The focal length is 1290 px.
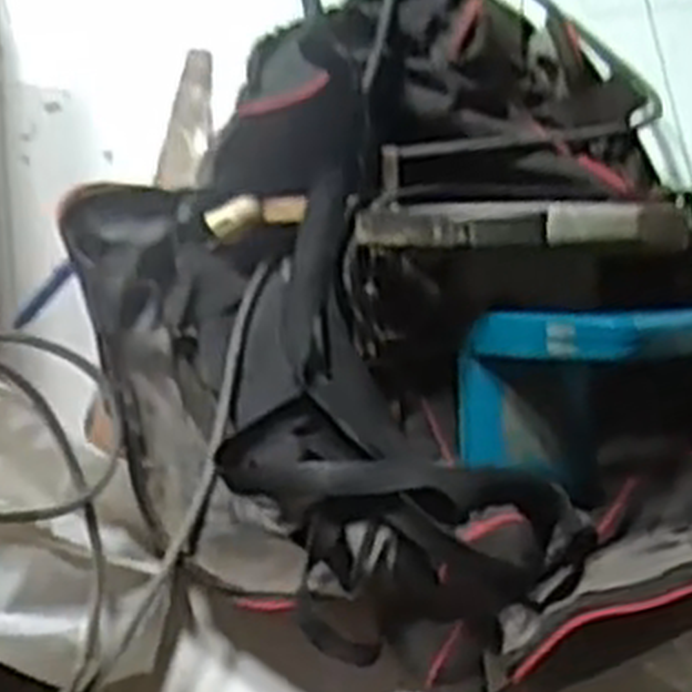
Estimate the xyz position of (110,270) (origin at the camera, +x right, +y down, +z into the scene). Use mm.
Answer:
(-181, -58, 989)

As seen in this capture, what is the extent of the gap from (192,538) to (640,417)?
0.34 meters

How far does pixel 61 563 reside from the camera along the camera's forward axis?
0.90 m

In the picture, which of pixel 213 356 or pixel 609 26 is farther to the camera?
pixel 609 26

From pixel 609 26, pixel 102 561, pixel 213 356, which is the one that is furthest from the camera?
pixel 609 26

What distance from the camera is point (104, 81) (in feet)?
3.73

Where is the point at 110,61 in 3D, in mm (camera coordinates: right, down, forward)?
(-211, -255, 1143)

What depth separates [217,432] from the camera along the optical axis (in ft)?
3.25

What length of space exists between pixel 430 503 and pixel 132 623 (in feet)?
0.77

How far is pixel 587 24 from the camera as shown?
1150 millimetres

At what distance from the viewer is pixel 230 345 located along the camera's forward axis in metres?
1.01

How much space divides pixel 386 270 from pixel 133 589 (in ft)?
0.99

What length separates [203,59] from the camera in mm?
1139

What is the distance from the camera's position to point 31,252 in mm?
1091

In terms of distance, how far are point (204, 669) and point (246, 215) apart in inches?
13.75

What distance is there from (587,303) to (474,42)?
21.8 cm

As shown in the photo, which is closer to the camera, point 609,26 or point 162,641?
point 162,641

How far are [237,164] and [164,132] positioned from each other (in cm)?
16.1

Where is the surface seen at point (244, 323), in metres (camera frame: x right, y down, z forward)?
(-0.079, -0.018, 1.010)

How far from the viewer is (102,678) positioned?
0.92 m

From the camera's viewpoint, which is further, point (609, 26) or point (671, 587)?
point (609, 26)

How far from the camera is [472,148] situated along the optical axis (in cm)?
100.4

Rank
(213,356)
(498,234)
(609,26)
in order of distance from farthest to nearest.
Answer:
(609,26), (213,356), (498,234)
